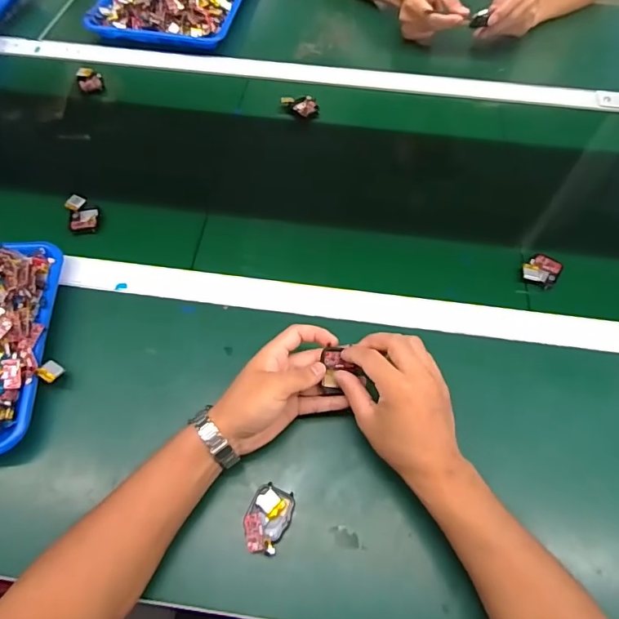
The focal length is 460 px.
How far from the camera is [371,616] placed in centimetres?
39.1

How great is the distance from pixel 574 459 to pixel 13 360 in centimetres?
57.1

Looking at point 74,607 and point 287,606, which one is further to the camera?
point 287,606

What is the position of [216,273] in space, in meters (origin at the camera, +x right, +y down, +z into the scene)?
(-0.118, -0.046, 0.588)

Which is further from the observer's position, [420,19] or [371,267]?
[420,19]

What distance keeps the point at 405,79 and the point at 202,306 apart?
53.6 cm

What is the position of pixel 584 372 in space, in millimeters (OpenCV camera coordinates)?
(299, 69, 502)

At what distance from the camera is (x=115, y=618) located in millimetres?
362

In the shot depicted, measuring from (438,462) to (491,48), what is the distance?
74.6cm

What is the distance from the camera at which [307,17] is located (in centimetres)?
85.4

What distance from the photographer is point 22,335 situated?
47.0 cm

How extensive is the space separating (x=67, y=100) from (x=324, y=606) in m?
1.134

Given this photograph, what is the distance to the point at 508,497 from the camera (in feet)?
1.456

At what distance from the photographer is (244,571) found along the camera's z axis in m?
0.403

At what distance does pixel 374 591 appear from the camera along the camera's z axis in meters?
0.400

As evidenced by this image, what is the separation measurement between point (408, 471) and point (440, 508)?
3.7 centimetres

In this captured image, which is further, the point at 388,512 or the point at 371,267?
the point at 371,267

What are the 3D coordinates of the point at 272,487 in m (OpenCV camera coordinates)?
(-0.035, 0.167, 0.431)

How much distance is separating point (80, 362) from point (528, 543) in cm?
45.9

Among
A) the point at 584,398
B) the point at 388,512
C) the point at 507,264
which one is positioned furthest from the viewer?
the point at 507,264

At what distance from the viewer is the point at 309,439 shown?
1.515 feet

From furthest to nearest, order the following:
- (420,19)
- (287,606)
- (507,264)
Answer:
(420,19) > (507,264) > (287,606)

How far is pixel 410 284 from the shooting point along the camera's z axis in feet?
2.025
